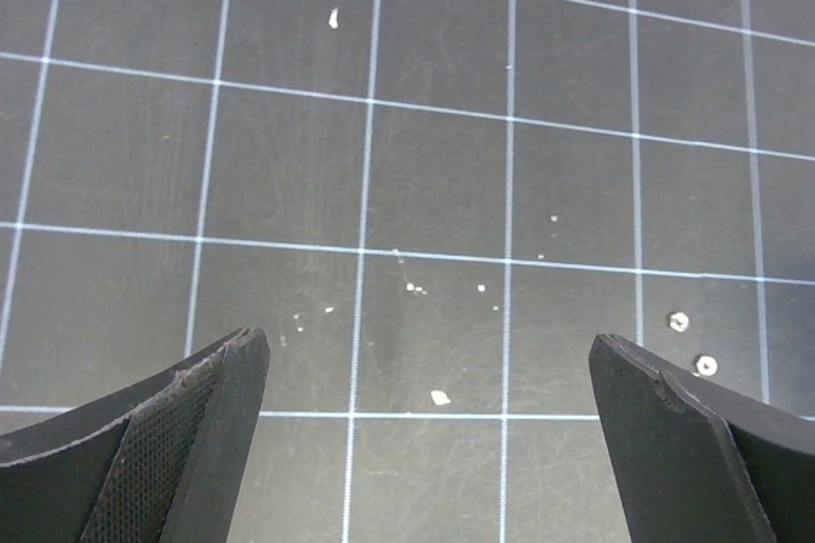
Query: Give me the side offset to the small silver nut at pixel (707,366), measured from the fingertips.
(A) 20.5 cm right (B) 20.5 cm left
Result: A
Query: In the approach direction, what's the distance between the fingertips and the small silver nut at pixel (707,366)?
(A) 13.3 cm (B) 25.2 cm
Result: A
